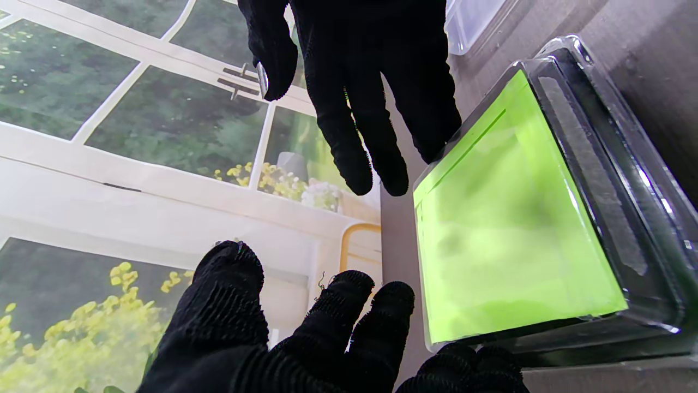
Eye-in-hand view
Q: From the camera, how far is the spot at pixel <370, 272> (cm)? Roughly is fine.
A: 42cm
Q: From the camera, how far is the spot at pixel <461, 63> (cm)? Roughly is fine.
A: 31cm
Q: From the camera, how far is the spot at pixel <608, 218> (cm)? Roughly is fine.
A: 11cm
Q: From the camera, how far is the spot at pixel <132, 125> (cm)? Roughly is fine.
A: 39cm
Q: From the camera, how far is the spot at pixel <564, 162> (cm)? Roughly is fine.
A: 12cm
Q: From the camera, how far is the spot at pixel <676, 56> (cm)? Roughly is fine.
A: 14cm
